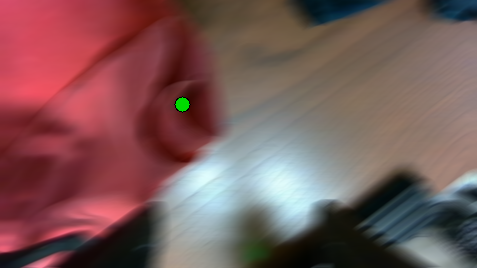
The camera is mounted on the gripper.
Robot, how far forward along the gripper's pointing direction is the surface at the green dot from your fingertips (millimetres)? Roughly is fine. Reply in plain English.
109 mm ahead.
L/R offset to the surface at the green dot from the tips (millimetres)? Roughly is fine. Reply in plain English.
42 mm to the left, roughly.
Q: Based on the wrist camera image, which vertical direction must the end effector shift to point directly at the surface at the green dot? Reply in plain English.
Shift up, then it points at the surface at the green dot.
